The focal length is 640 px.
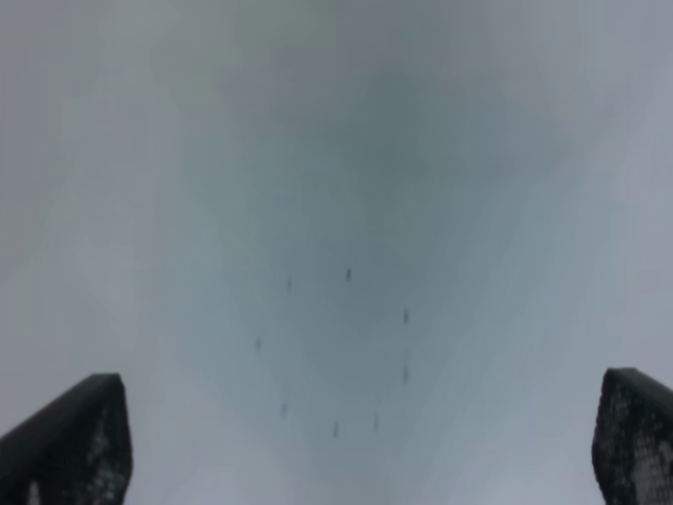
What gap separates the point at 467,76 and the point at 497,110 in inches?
0.91

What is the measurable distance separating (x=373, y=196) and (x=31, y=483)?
25.9 cm

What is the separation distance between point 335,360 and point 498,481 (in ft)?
0.354

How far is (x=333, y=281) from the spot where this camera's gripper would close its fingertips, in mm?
210

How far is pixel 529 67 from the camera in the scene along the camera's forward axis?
1.054 ft

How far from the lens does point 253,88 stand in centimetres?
32.0

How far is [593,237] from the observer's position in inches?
12.98

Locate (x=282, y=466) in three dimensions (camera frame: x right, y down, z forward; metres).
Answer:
(-0.030, 0.112, 0.339)

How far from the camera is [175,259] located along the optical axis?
32.8cm

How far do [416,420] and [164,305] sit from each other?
14.4 cm

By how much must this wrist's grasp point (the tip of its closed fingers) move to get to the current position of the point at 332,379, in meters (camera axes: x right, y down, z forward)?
(-0.006, 0.036, 0.215)

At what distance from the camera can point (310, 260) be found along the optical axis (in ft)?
1.078

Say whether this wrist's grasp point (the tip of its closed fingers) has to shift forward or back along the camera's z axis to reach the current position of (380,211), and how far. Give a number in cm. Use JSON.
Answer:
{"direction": "forward", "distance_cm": 20.7}

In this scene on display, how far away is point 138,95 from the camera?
32.0 cm

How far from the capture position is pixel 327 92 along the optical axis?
32.1 cm

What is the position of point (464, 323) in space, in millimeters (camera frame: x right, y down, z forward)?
(65, 36, 333)

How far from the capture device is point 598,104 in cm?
32.3

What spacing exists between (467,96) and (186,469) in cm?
24.1

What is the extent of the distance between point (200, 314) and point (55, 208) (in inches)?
3.51

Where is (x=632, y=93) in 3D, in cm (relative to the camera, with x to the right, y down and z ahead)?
(14.7, -8.0, 32.3)

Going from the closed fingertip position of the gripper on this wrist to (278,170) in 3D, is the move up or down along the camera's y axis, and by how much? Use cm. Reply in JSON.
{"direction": "up", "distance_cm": 7.2}

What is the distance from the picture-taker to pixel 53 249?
1.071 feet
